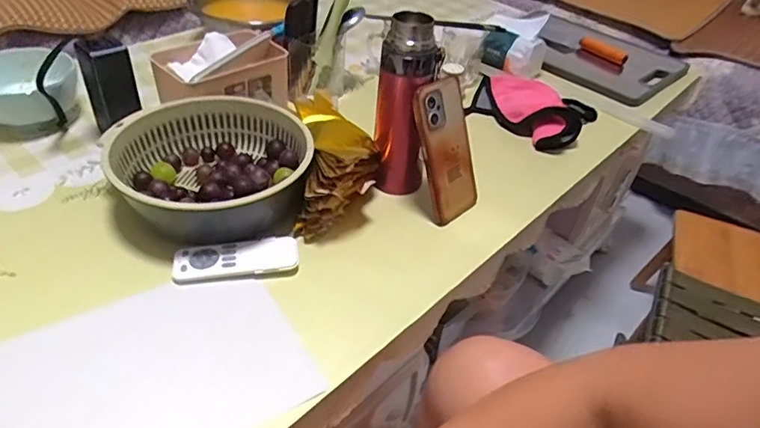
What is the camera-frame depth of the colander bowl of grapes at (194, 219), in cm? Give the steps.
Opposite edges: (101, 156), (313, 156)
Real size across the view ≈ 24.9 cm
Size in pixels = 313 - 101 = 212 px
Focal length ≈ 530 px
Distance = focal length * real size / size in pixels = 530 * 24.9 / 212 = 62.2 cm
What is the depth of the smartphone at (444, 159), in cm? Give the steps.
Opposite edges: (434, 81), (456, 218)
Real size across the view ≈ 16.4 cm
Size in pixels = sqrt((456 - 434)^2 + (218 - 81)^2) = 139 px
Distance = focal length * real size / size in pixels = 530 * 16.4 / 139 = 62.5 cm
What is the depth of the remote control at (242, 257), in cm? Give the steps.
Opposite edges: (171, 267), (298, 252)
Real size across the view ≈ 13.5 cm
Size in pixels = sqrt((298 - 171)^2 + (267 - 252)^2) = 128 px
Distance = focal length * real size / size in pixels = 530 * 13.5 / 128 = 55.9 cm
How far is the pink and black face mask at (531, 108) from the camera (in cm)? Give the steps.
Opposite edges: (478, 85), (578, 136)
Real size across the view ≈ 18.1 cm
Size in pixels = sqrt((578 - 478)^2 + (136 - 85)^2) = 112 px
Distance = focal length * real size / size in pixels = 530 * 18.1 / 112 = 85.7 cm
